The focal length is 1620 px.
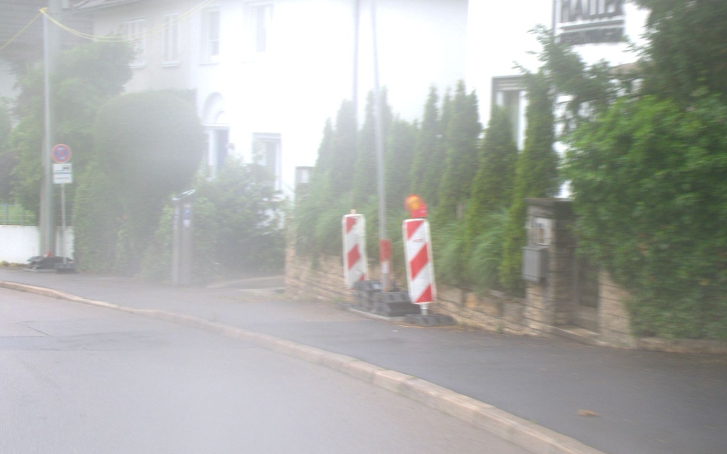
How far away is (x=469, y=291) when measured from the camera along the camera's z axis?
19208 mm

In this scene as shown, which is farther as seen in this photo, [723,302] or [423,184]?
[423,184]

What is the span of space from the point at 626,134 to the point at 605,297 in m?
2.20

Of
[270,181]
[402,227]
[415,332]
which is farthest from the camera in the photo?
[270,181]

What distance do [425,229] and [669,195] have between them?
5775mm

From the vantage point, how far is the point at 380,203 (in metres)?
23.2

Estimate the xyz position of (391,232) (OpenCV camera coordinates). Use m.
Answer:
(0.38, 0.08, 22.09)

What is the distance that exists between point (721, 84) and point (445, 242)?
614cm

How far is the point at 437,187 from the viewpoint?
21.0 metres

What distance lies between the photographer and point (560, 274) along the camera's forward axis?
16.8 m

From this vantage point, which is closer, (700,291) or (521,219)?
(700,291)

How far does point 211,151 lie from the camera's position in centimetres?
3275

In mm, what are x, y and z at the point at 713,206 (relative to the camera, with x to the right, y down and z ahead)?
(3075, -180, 14233)

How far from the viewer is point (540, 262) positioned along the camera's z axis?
17448 millimetres

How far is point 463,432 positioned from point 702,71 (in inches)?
178

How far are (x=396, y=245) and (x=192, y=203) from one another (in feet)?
42.2

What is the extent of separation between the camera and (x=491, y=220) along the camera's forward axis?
18.8 m

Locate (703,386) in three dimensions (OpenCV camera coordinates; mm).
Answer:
(2900, 1351, 13800)

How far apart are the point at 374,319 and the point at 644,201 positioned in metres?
7.32

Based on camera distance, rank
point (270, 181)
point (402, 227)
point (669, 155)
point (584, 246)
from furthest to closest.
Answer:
point (270, 181) > point (402, 227) > point (584, 246) > point (669, 155)

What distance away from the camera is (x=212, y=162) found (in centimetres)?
3271

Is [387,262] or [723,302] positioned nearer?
[723,302]

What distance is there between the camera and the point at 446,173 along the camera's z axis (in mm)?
20992
